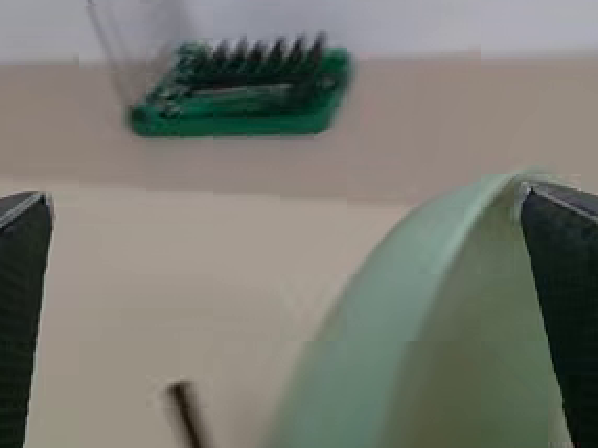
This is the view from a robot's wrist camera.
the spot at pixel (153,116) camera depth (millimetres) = 596
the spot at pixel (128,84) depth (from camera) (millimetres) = 671
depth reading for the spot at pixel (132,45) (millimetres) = 707
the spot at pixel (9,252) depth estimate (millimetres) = 82
